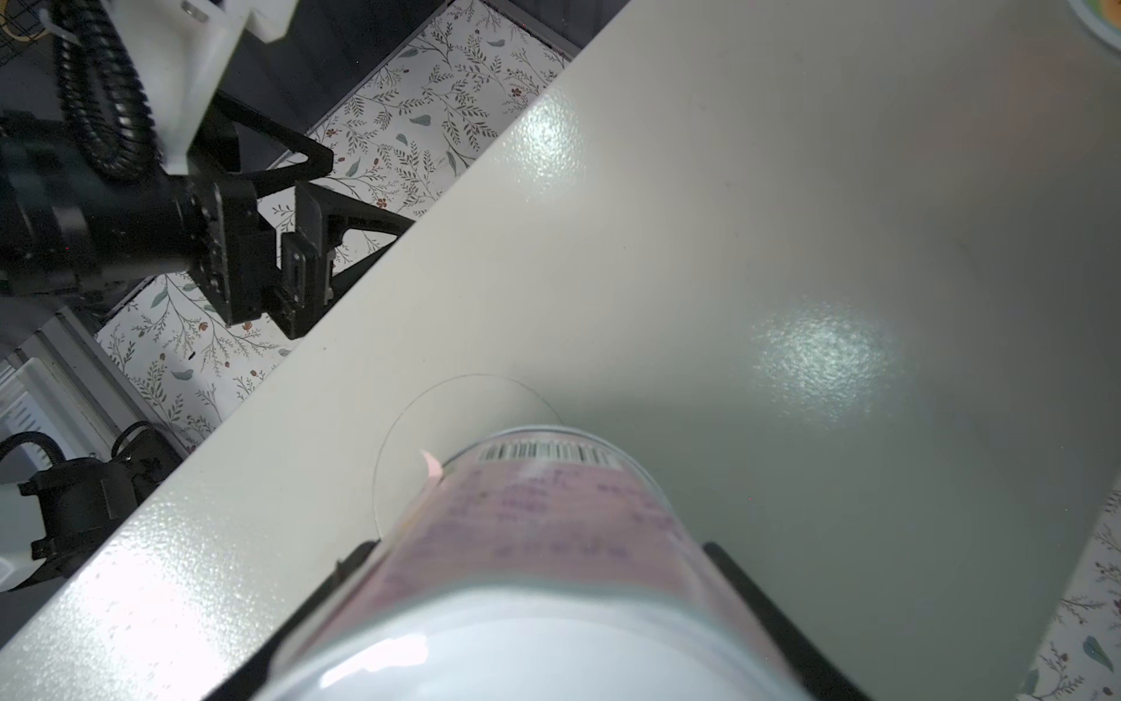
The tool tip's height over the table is 1.7 centimeters.
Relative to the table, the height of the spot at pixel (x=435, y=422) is 0.0 centimeters.
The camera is 12.1 centimeters above the table.
